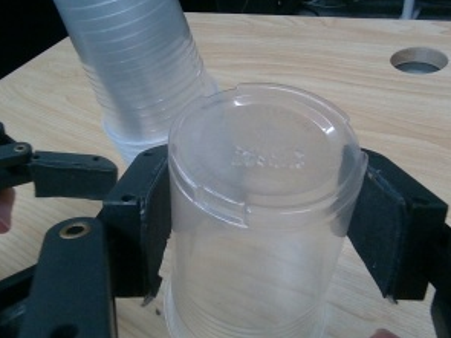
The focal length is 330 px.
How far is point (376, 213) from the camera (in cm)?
8.1
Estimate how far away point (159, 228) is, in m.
0.082
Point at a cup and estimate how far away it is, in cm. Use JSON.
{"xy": [268, 158], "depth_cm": 8.4}
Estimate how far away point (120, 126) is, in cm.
17.6
